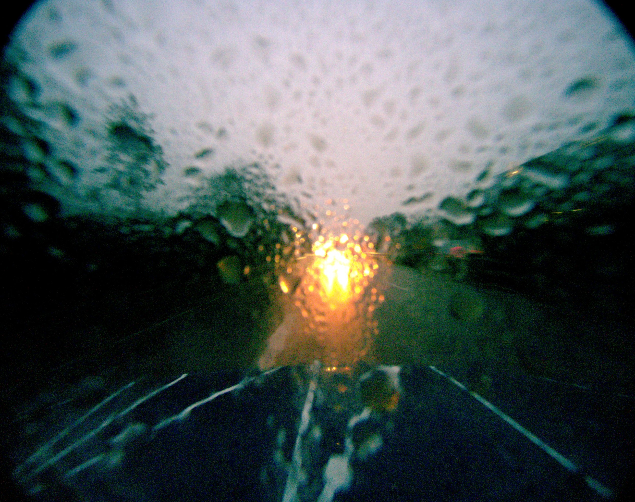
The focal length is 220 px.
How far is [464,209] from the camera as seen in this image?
141 ft

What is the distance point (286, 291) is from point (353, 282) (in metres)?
3.62

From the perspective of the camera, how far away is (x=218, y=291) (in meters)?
10.2

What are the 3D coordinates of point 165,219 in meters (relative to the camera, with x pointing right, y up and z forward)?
(-12.97, 2.85, 18.95)

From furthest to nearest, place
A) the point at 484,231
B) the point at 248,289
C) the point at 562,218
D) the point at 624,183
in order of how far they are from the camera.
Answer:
the point at 484,231
the point at 562,218
the point at 624,183
the point at 248,289

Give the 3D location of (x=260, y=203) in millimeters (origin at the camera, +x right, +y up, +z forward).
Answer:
(-10007, 8587, 37967)

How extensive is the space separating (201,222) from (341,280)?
13.1m

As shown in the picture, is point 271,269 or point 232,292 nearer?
point 232,292

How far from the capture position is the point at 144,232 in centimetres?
1686

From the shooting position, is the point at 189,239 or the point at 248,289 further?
the point at 189,239

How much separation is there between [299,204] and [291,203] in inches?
121

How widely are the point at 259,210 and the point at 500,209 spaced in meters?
38.8

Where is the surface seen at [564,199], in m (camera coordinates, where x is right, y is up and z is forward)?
(28.09, 6.19, 25.54)

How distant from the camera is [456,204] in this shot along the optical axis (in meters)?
44.7

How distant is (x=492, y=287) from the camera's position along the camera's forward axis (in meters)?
9.51

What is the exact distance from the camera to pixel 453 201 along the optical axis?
147ft

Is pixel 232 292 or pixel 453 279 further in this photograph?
pixel 453 279

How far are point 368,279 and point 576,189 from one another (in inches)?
1215

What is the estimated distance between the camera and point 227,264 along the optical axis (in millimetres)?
23402

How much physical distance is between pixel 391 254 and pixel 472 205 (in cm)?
2721

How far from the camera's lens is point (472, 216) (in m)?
45.0

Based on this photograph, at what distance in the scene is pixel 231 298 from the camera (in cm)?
886

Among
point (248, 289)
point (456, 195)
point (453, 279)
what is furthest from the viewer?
point (456, 195)
